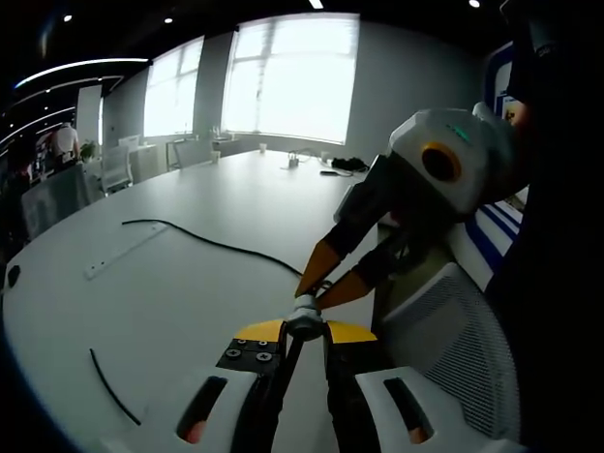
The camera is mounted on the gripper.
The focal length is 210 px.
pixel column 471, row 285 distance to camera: 0.19 metres
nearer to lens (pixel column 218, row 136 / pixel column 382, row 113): pixel column 382, row 113
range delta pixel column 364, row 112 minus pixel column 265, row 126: -0.57 metres
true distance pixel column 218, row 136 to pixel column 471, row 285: 3.32 metres
